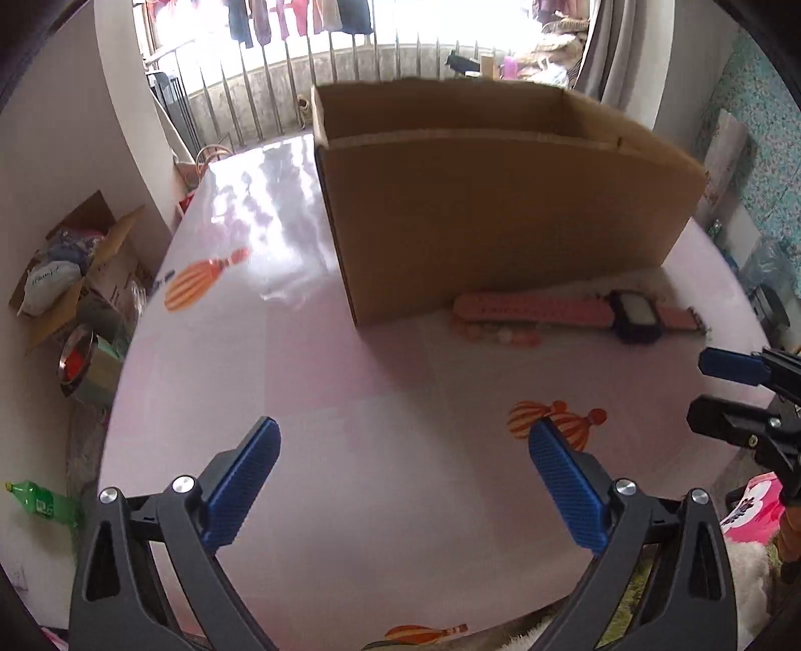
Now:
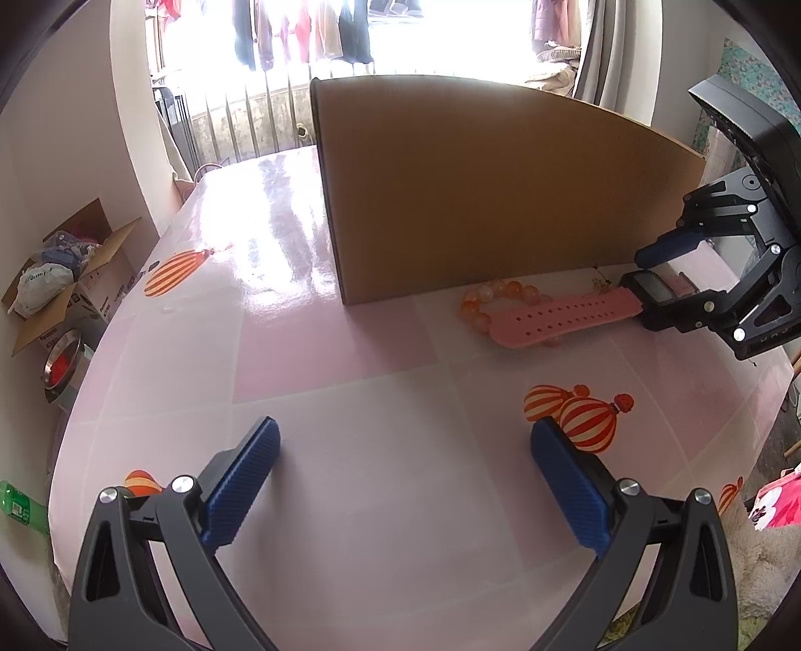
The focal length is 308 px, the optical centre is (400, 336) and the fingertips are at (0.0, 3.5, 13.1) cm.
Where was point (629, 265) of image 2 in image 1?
[620, 278]
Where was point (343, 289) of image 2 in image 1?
[353, 311]
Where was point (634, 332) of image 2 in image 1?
[614, 350]
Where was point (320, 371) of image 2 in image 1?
[337, 390]
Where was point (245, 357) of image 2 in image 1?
[268, 374]
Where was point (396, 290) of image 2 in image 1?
[401, 311]
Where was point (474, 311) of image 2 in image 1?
[471, 332]
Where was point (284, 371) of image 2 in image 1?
[304, 388]
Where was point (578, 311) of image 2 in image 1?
[564, 330]
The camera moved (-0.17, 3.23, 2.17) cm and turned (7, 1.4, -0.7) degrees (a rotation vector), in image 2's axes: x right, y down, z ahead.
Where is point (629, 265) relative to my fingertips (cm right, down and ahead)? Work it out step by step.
In image 1: (620, 278)
Lens distortion: large, but it mostly cancels out here
Corrected for the turn = (620, 278) rotated by (-7, -1.4, 0.7) degrees = (606, 319)
Parallax in y = 319 - 265 = 54 px
Pixels from centre = 319 - 336 = -17 px
Depth = (focal length * move down - pixels from centre * move ahead) / parallax = (308 * 3.23 - (-17) * 2.17) / 54 = (994.84 - (-36.89)) / 54 = 1031.73 / 54 = 19.1 cm
Right of the camera ≈ 18.3 cm
Down from the camera ≈ -5.7 cm
From the fingertips = (right, down, depth) - fingertips = (18.3, -5.7, 19.1) - (0.0, 3.5, 13.1) = (18.3, -9.2, 6.0) cm
If I closed now, would that point be between the fingertips? no
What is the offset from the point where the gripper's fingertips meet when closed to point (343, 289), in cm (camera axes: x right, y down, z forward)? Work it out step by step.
In image 1: (353, 311)
Lens distortion: small
Corrected for the turn = (353, 311) rotated by (-7, -1.4, 0.7) degrees = (345, 348)
Parallax in y = 348 - 289 = 59 px
Pixels from centre = 348 - 336 = 12 px
Depth = (focal length * move down - pixels from centre * move ahead) / parallax = (308 * 3.23 - 12 * 2.17) / 59 = (994.84 - 26.04) / 59 = 968.8 / 59 = 16.4 cm
Right of the camera = (x - centre x) * depth / focal length = (343 - 400) * 16.4 / 308 = -3.0 cm
Down from the camera = (y - centre y) * depth / focal length = (289 - 336) * 16.4 / 308 = -2.5 cm
From the fingertips = (right, down, depth) - fingertips = (-3.0, -2.5, 16.4) - (0.0, 3.5, 13.1) = (-3.0, -6.0, 3.3) cm
If I closed now, would that point be between the fingertips? no
